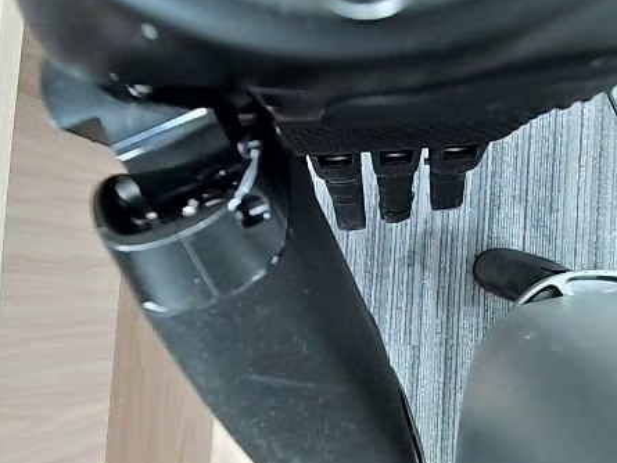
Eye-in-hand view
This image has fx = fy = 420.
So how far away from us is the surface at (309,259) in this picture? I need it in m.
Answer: 0.071 m.
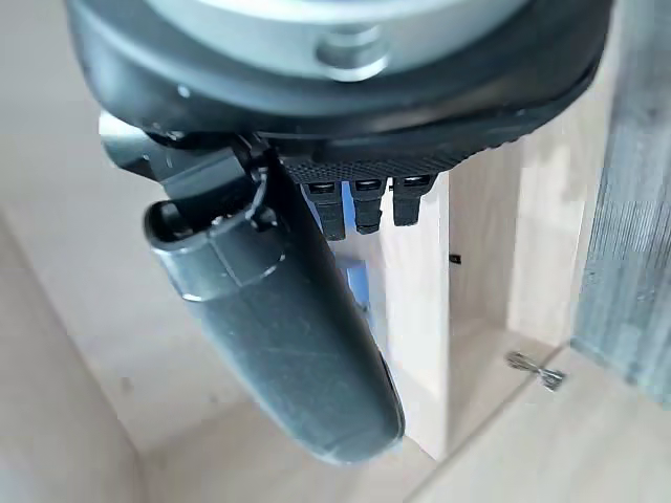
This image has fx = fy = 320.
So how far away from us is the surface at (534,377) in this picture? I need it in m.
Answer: 0.563 m.
